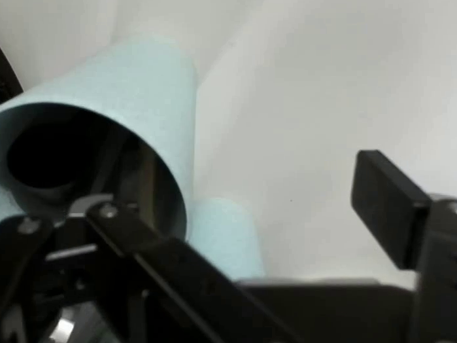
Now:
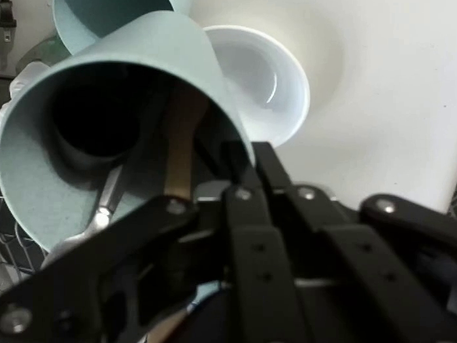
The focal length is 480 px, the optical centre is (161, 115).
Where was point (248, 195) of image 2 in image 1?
on the gripper
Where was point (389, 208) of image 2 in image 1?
on the gripper
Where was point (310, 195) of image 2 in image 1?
on the gripper
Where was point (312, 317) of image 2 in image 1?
on the gripper
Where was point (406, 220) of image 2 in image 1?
on the gripper
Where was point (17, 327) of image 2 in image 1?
on the gripper
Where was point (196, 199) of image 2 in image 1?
on the gripper
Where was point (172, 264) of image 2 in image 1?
on the gripper
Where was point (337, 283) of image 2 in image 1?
on the gripper
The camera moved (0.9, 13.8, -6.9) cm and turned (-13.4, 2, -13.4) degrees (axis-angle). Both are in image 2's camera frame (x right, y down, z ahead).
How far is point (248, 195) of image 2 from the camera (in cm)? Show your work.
Same point in image 1: it moves with the camera, so can't triangulate
Depth by eye ≈ 12.7 cm
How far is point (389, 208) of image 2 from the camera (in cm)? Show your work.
Same point in image 1: it moves with the camera, so can't triangulate
Depth by eye ≈ 11.8 cm
